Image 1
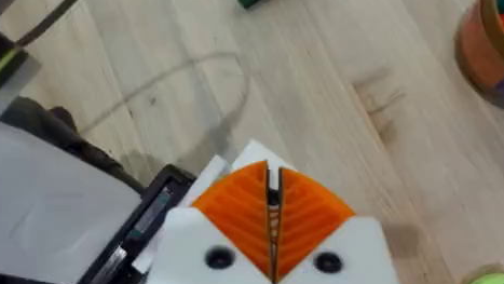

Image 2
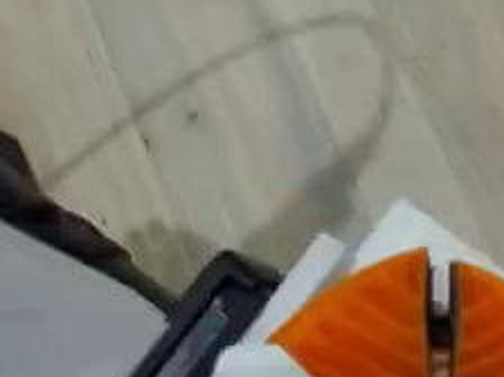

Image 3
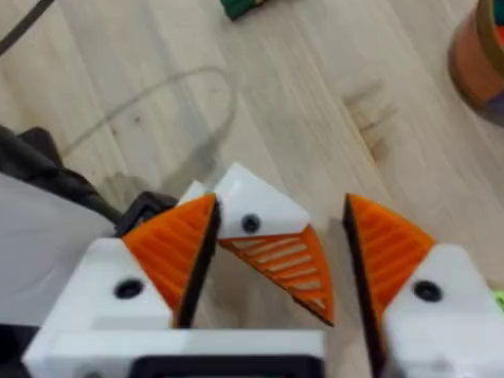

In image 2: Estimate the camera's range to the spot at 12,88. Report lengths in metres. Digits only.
0.475
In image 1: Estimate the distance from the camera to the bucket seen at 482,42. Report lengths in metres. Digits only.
0.346
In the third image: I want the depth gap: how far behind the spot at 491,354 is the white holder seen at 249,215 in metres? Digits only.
0.117
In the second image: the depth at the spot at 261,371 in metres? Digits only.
0.133
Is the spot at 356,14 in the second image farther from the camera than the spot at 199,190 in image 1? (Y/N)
Y.
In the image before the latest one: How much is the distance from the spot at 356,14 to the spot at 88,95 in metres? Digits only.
0.147
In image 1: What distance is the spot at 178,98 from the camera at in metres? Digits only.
0.430
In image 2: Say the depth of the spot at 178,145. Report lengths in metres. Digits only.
0.442
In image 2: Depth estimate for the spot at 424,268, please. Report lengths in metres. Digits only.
0.159
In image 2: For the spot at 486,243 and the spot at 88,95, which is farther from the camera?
spot at 88,95
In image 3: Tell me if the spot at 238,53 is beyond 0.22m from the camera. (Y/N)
Y.
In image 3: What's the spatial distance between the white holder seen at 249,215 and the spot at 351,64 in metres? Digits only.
0.260
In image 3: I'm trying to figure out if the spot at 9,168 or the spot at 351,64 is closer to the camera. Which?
spot at 9,168
